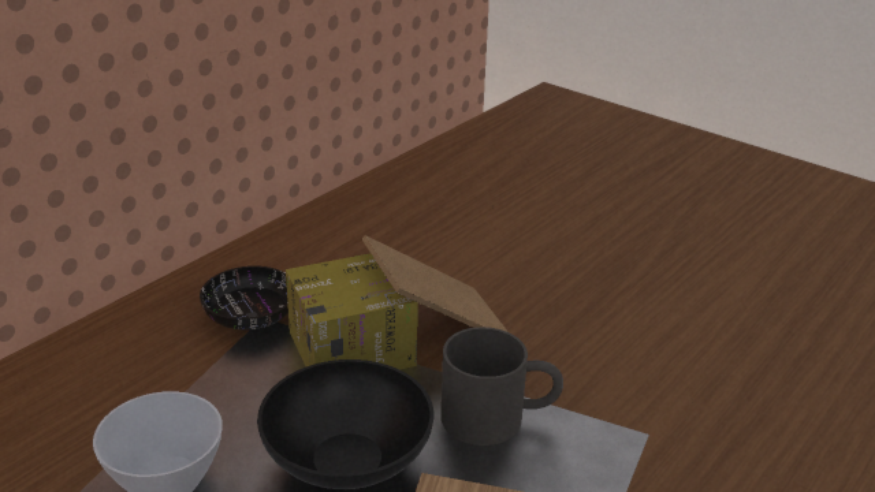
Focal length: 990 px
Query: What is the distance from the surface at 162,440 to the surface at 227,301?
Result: Around 24.0 cm.
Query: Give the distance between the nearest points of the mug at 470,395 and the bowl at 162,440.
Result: Around 20.7 cm.
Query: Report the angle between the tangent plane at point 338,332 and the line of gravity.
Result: Around 0 deg.
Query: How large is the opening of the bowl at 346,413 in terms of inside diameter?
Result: Around 15.0 cm.
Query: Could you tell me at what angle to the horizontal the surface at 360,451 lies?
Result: Around 0 deg.
